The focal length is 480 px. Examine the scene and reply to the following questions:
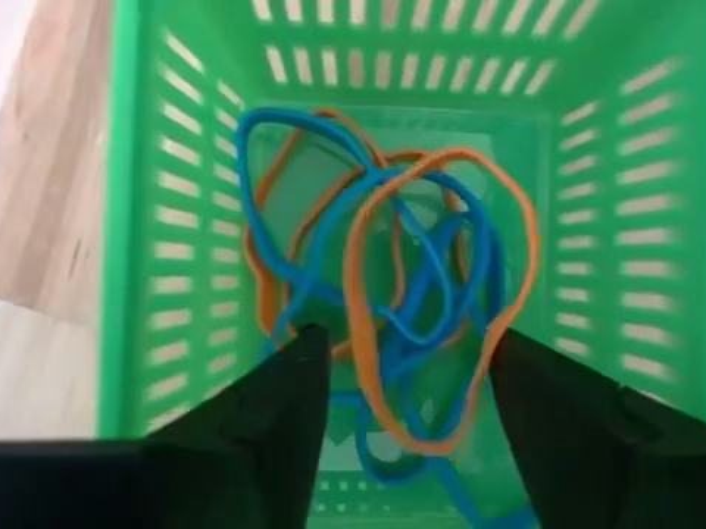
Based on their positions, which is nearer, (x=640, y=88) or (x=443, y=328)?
(x=640, y=88)

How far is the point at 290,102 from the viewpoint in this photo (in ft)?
0.450

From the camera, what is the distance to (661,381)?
3.73 inches

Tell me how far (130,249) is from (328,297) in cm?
5.6

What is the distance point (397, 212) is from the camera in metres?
0.133

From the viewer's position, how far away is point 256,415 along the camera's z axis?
6.7 cm

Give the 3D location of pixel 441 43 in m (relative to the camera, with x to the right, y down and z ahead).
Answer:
(0.021, -0.051, 0.110)

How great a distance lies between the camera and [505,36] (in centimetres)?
10.7

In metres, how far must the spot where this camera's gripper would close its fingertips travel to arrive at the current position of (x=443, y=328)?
0.018

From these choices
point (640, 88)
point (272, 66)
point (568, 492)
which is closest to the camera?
point (568, 492)

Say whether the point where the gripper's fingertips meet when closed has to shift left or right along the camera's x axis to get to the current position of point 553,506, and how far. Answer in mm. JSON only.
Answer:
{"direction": "right", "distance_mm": 19}

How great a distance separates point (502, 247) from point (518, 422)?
0.056m

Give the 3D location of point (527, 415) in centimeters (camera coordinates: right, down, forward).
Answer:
(3.2, 2.7, 8.5)

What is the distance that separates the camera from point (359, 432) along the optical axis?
0.134m

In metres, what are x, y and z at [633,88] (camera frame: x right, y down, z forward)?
(0.063, -0.039, 0.104)

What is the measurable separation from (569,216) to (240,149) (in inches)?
3.55

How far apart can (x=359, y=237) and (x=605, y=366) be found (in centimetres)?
6.8

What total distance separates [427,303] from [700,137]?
74 mm

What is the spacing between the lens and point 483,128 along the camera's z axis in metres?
0.138

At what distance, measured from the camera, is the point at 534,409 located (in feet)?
0.269

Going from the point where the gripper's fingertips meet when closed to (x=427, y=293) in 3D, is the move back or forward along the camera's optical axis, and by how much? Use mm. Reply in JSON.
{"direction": "forward", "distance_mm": 25}

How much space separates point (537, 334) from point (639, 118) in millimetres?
64

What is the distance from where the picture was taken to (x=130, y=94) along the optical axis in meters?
0.085

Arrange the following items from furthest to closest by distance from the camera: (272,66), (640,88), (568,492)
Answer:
(272,66)
(640,88)
(568,492)

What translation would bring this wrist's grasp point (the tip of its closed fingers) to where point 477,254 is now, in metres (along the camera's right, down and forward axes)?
(0.019, -0.023, 0.017)

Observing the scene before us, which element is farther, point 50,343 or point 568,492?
point 50,343

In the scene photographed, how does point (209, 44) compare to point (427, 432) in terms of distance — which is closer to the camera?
point (209, 44)
